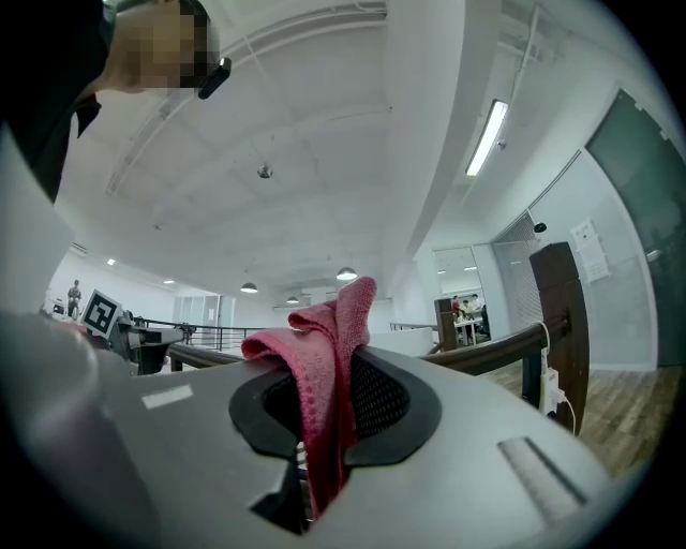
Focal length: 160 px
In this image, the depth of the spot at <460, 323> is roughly 355.8 cm.
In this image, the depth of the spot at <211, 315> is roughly 509.5 cm.
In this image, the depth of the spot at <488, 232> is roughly 232.1 cm.
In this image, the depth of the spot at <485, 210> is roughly 228.5 cm.
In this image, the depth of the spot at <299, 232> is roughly 382.7 cm.
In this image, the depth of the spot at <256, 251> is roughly 441.3 cm.
